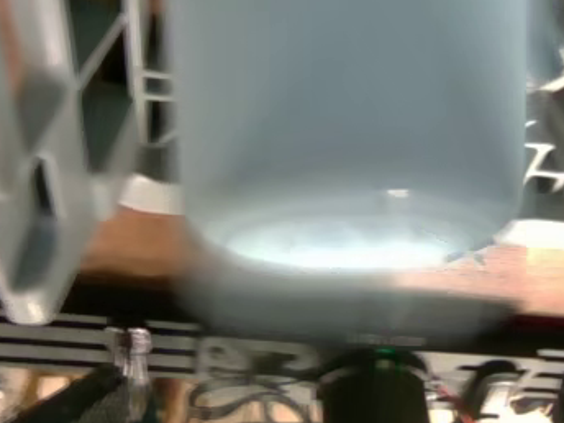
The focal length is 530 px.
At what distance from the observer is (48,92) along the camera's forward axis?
0.385 ft

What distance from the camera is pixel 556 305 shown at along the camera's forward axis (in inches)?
11.85

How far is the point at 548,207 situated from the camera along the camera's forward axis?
224 mm

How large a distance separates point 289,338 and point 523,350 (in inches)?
5.43

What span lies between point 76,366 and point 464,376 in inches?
8.63

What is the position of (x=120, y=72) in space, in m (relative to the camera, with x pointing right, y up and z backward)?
(-0.050, 0.044, -0.173)

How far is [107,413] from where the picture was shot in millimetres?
90

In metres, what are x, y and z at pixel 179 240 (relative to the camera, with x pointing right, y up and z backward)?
(-0.049, -0.014, -0.265)

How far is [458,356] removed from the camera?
0.947ft

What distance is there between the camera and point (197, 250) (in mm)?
269

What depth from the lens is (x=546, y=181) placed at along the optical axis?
226 millimetres

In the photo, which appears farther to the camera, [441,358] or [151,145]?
[441,358]

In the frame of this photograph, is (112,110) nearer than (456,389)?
Yes

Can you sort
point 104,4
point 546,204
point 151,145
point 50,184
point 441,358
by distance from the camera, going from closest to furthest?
point 50,184, point 104,4, point 151,145, point 546,204, point 441,358

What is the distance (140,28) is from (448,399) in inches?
10.57

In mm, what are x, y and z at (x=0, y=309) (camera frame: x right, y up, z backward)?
(-137, -48, -278)

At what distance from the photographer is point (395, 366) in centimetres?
28.4

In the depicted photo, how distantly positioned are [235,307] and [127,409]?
7.98 inches

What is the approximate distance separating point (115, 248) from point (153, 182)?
78 mm

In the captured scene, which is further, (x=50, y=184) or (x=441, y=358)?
(x=441, y=358)

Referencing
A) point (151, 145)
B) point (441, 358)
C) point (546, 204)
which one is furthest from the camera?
point (441, 358)

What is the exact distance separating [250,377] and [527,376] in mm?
161

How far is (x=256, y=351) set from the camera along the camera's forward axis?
0.286 metres
